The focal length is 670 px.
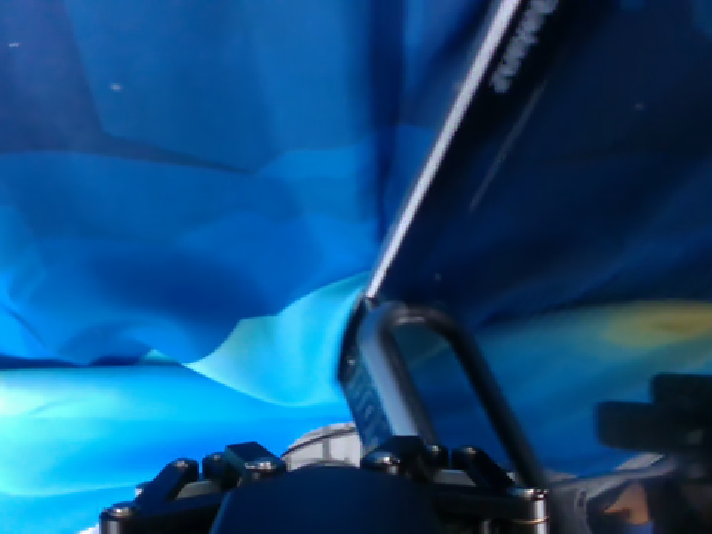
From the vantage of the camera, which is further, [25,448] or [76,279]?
[25,448]

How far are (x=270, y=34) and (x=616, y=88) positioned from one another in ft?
0.68

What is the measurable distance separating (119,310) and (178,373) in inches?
3.47

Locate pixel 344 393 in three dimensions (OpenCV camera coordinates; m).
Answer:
(-0.007, 0.084, 0.444)

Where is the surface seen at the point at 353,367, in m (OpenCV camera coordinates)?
(-0.001, 0.063, 0.420)

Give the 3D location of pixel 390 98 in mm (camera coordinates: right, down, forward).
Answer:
(17, -83, 335)

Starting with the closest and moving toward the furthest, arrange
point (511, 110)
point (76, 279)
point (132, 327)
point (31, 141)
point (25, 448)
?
1. point (31, 141)
2. point (511, 110)
3. point (76, 279)
4. point (132, 327)
5. point (25, 448)

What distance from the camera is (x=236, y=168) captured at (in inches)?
13.34

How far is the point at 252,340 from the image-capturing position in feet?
1.41

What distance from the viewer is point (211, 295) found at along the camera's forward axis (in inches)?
15.68

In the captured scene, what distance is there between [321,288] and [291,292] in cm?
1.9

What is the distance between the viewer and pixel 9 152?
0.28m

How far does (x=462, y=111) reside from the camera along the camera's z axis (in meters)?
0.31

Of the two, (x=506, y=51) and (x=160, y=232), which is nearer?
(x=506, y=51)

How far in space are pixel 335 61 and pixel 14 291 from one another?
19.4 centimetres

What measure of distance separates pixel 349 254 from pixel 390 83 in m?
0.11

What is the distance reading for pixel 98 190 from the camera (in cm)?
31.9

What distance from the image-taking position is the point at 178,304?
0.39 metres

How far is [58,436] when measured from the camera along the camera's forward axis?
45.0 centimetres

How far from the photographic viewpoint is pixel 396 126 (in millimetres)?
348

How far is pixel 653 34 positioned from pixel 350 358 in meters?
0.25

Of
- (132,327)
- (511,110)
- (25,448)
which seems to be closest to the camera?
(511,110)

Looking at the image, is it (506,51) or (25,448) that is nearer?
(506,51)
